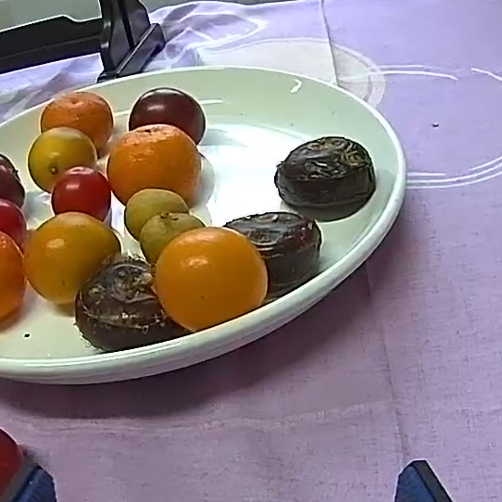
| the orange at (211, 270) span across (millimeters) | 35 |
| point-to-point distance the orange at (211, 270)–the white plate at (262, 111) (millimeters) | 180 |
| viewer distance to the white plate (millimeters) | 317 |
